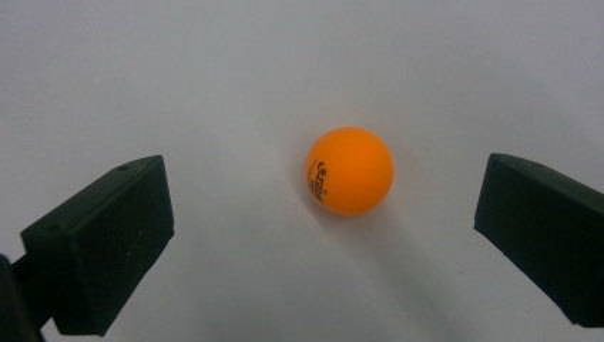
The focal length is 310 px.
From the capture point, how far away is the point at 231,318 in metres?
0.15

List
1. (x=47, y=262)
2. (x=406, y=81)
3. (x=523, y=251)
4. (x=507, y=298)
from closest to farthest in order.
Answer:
(x=47, y=262)
(x=523, y=251)
(x=507, y=298)
(x=406, y=81)

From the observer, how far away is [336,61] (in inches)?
7.00

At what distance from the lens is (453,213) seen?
15.7cm

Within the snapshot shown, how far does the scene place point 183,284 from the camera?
0.514 feet

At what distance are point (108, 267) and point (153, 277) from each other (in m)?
0.11

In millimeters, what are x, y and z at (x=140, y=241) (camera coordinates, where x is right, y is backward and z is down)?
(-39, -74, 17)

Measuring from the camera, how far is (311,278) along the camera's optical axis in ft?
0.51

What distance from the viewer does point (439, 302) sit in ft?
0.49

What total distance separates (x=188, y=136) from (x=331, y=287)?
11.1 centimetres

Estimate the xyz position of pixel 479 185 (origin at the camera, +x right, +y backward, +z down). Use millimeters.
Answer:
(92, -159, 8)

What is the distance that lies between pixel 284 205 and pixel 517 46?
15.9 centimetres

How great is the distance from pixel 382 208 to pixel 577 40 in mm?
147

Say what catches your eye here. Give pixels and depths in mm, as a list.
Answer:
- orange ball (349, 171): 127 mm

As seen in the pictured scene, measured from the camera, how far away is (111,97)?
0.590 ft

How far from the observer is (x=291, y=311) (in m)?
0.15

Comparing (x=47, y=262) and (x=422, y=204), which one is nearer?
(x=47, y=262)

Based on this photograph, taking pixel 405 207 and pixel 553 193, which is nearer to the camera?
pixel 553 193
